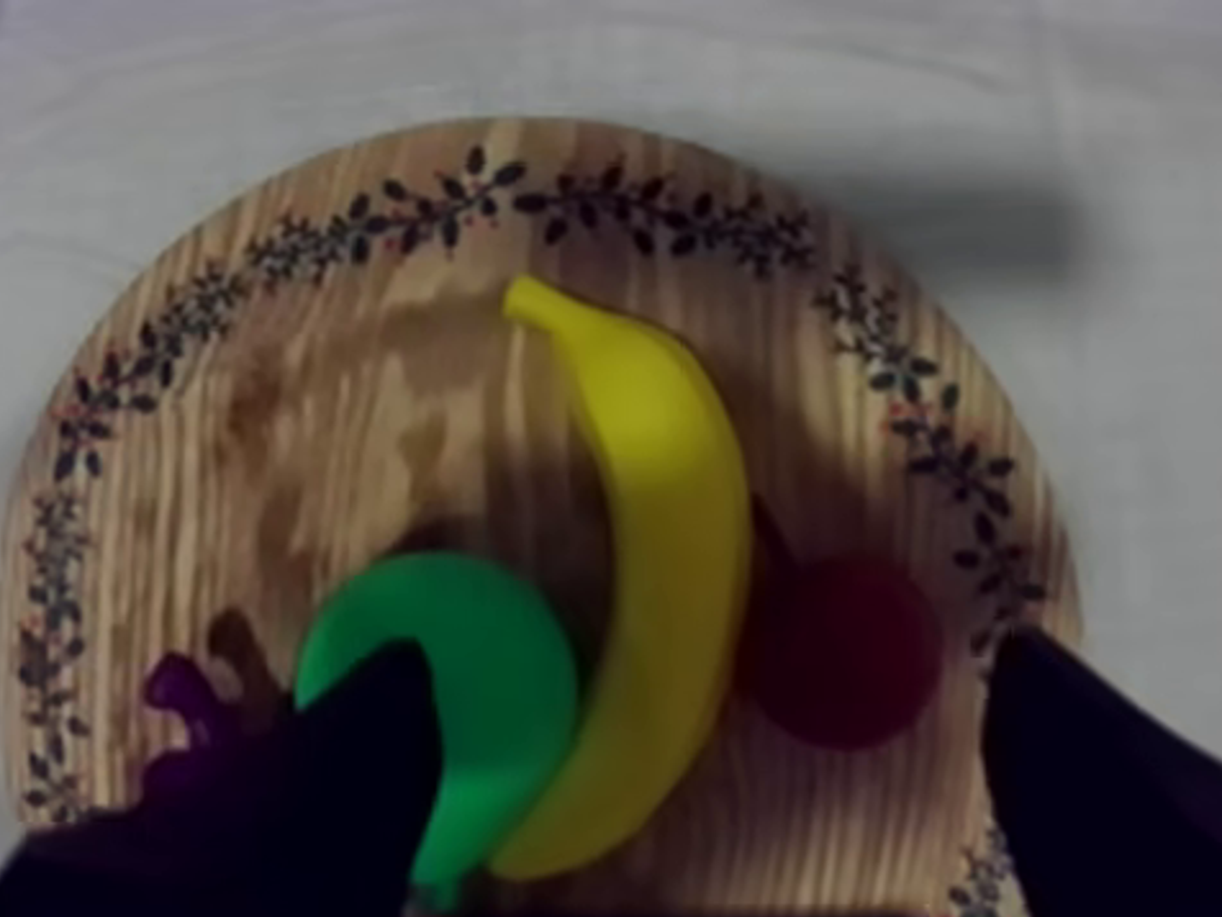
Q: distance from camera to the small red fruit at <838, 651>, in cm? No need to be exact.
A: 23 cm, roughly.
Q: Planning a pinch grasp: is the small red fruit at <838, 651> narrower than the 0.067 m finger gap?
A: Yes.
